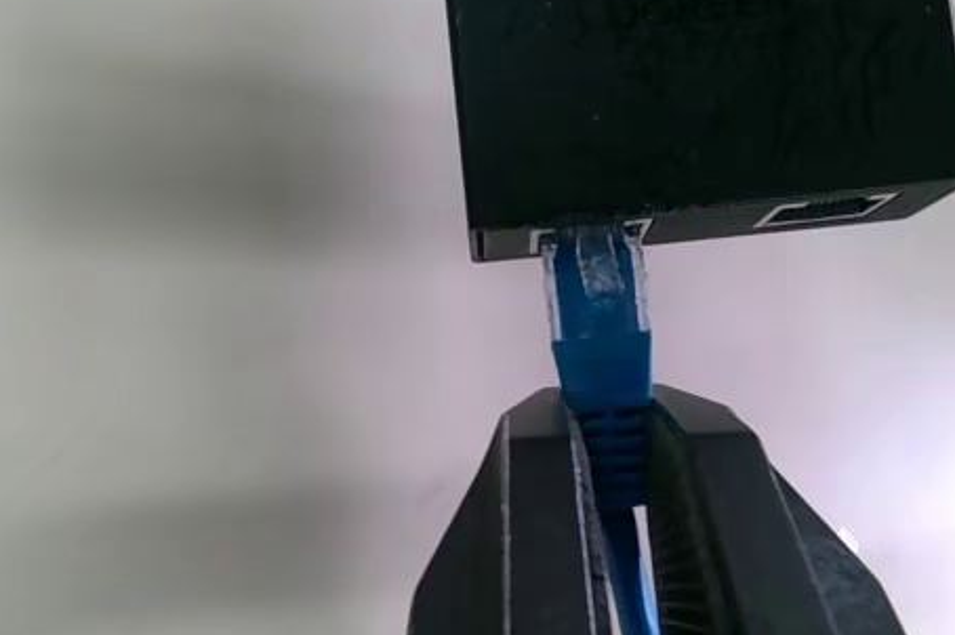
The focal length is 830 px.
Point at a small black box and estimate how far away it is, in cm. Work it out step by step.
Position in the image: (703, 51)
Opposite edges: (455, 65), (949, 15)
Size in pixels = √((949 - 455)² + (65 - 15)²) = 497 px
Physical size ≈ 4.9 cm
Distance from the camera = focal length × physical size / size in pixels = 830 × 4.9 / 497 = 8.2 cm
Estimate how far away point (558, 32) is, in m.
0.081
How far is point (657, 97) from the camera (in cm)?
8.2
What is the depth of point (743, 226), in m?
0.090
